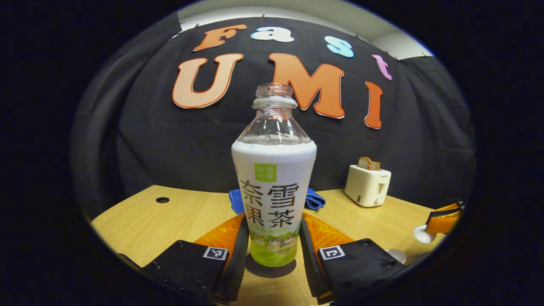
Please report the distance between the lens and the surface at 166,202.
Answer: 32.9cm
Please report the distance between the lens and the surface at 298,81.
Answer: 46.7cm
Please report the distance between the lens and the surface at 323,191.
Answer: 59.1cm
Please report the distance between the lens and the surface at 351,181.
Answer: 51.7cm
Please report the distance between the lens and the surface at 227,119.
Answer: 44.5cm
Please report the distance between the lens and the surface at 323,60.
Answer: 47.5cm
